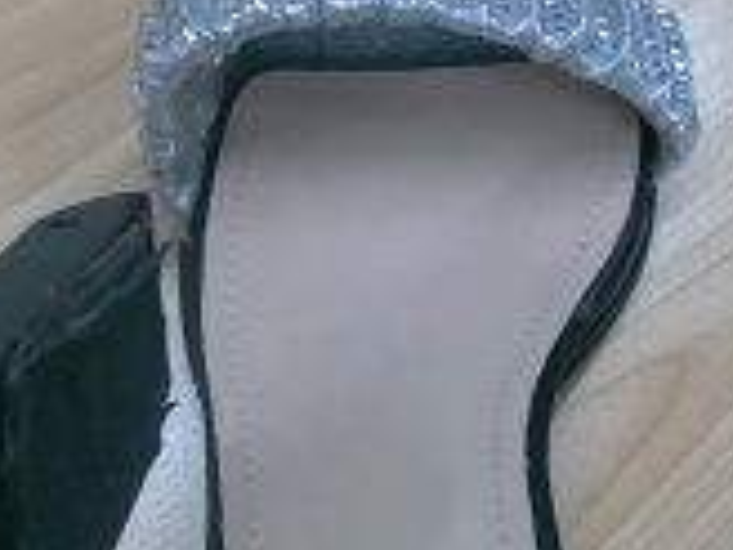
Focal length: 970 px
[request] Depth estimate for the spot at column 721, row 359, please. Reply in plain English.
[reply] It's roughly 18 cm from the lens.
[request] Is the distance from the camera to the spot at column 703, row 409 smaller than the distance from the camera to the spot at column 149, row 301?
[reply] no
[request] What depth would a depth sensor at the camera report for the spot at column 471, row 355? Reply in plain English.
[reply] The spot at column 471, row 355 sits about 16 cm away.
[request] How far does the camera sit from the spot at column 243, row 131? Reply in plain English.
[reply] Maybe 18 cm.
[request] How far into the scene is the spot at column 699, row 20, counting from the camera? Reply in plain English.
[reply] Around 21 cm.
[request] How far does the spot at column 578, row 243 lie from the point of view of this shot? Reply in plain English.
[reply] The camera is 17 cm from the spot at column 578, row 243.
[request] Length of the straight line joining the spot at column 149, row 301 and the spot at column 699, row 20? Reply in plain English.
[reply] Just about 16 cm.
